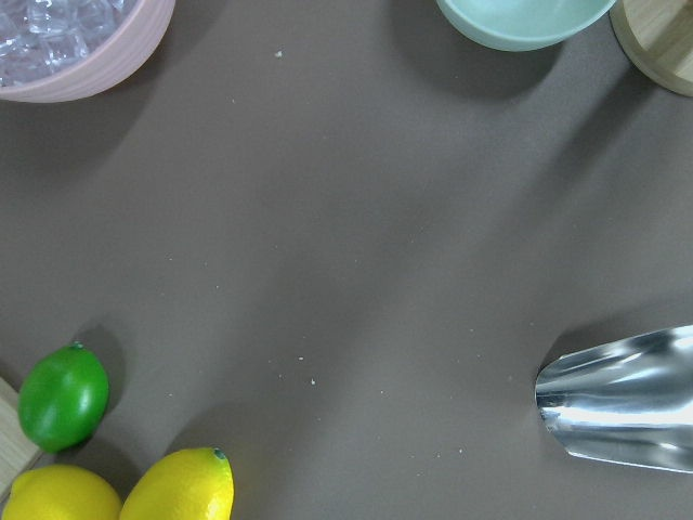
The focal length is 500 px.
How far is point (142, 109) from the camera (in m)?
0.384
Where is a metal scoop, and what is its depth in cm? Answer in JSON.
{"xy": [614, 401], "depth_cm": 35.0}
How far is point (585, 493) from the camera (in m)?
0.362
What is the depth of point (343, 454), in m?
0.371
